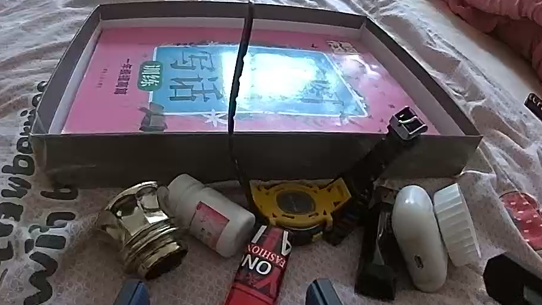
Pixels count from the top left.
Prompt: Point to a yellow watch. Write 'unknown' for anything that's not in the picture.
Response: (296, 203)

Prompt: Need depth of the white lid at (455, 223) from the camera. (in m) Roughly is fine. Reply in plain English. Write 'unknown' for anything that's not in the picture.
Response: That's 0.18 m.

